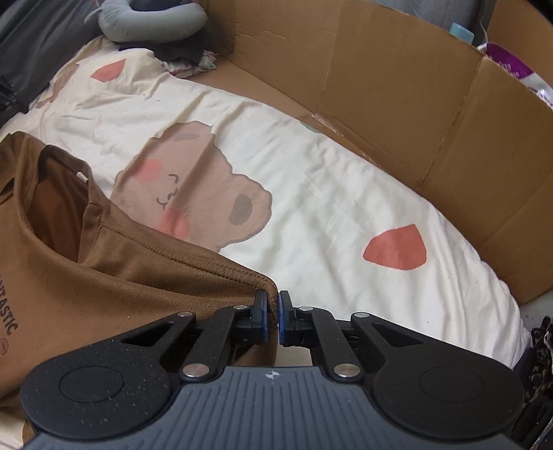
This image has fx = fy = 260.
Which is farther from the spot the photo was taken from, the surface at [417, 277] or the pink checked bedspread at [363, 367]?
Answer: not found
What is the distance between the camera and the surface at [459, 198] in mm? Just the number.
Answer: 253
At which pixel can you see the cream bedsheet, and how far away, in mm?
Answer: [328, 180], 293 millimetres
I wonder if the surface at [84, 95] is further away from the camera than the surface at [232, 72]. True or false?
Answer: false
